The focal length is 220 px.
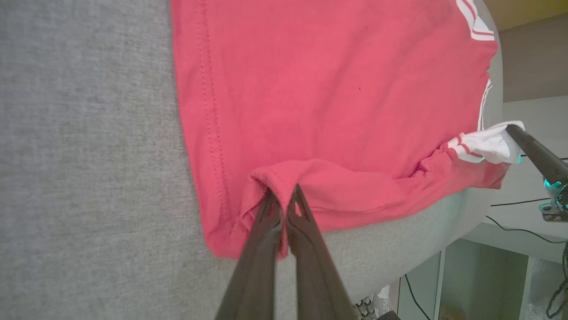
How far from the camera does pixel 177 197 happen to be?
10.8cm

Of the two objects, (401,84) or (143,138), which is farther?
(401,84)

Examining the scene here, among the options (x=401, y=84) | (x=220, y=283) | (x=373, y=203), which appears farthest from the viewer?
(x=401, y=84)

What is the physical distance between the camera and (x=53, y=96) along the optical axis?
0.08m

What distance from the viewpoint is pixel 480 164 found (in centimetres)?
28.4

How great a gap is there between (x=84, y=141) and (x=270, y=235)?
0.09m

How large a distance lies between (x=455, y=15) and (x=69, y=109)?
14.55 inches

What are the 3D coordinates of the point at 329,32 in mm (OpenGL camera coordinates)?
(30, 92, -144)

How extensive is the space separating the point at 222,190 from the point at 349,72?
0.12 metres

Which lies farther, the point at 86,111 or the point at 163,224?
the point at 163,224

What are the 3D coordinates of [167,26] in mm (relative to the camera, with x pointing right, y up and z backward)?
(-53, 66, -97)

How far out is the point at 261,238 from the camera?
73 mm

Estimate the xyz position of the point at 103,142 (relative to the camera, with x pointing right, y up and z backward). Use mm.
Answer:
(-76, 11, -89)

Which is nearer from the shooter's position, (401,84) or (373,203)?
(373,203)

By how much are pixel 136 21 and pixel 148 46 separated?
11mm

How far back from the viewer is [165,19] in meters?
0.10

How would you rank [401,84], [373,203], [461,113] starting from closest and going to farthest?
[373,203] → [401,84] → [461,113]

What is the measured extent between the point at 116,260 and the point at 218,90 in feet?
0.31

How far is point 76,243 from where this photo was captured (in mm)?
88

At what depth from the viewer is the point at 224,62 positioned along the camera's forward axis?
0.11 metres

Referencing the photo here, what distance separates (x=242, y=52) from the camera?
115 millimetres

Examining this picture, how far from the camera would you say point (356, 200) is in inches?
5.89
